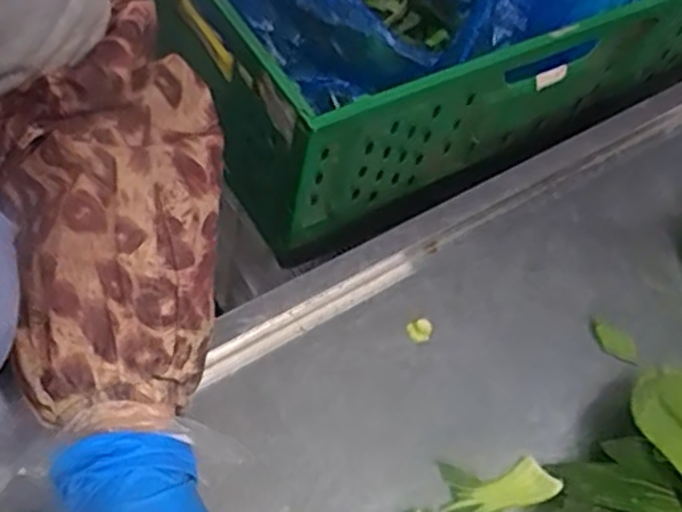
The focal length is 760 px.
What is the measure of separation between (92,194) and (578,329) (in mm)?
357

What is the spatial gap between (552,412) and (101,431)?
31.7 cm

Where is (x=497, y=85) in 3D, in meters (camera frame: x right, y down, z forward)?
(0.145, -0.162, 0.753)

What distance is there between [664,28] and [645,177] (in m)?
0.280

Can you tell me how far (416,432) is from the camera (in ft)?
1.554

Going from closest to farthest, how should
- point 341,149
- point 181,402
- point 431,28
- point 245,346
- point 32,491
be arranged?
point 181,402 → point 32,491 → point 245,346 → point 341,149 → point 431,28

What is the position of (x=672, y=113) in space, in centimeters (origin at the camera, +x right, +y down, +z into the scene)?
(25.4, -11.1, 64.1)

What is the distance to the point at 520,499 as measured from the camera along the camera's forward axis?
457 millimetres

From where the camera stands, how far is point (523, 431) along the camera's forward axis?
0.491 meters

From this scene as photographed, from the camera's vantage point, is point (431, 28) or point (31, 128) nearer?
point (31, 128)

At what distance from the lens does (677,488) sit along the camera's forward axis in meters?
0.440

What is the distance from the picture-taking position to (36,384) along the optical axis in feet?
0.978

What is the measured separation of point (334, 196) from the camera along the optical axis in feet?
2.425

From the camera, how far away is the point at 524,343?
0.526 meters

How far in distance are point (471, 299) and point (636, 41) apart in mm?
470

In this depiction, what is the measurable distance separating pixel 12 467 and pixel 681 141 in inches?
21.56

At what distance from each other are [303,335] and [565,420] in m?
0.172

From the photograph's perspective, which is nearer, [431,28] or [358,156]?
[358,156]

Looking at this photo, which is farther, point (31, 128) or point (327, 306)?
point (327, 306)

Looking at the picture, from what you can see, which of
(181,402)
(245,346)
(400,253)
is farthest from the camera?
(400,253)

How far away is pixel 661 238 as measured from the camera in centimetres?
60.2

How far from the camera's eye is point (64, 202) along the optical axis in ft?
1.022

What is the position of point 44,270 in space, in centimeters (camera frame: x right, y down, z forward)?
(-12.4, 0.6, 30.4)
